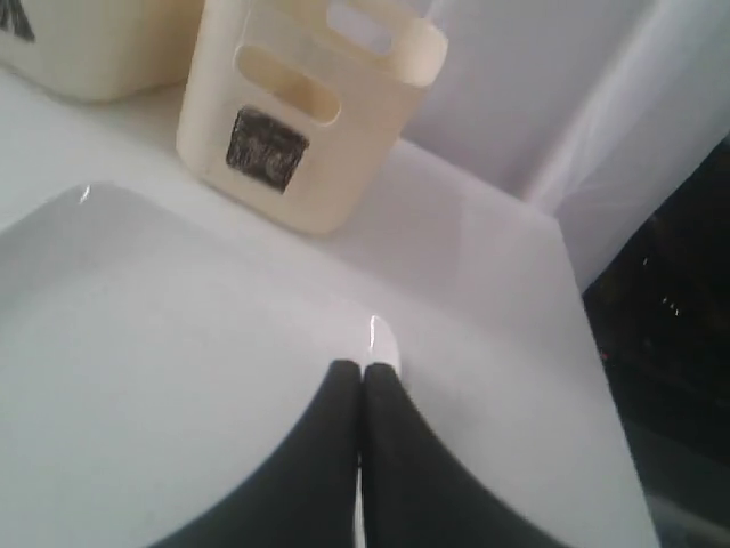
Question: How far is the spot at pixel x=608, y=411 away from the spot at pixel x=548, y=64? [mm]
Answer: roughly 430 mm

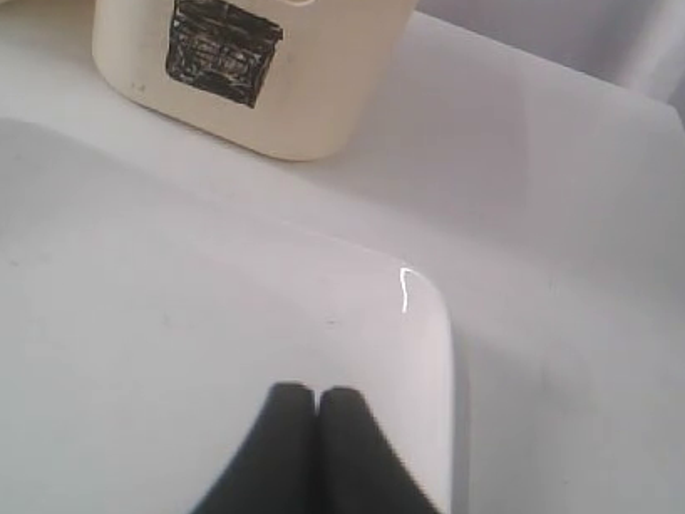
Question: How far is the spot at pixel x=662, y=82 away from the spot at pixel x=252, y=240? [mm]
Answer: roughly 502 mm

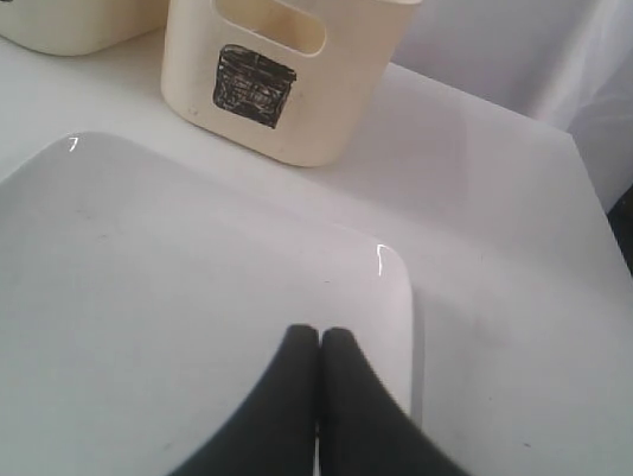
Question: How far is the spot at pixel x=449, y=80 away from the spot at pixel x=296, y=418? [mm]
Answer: roughly 729 mm

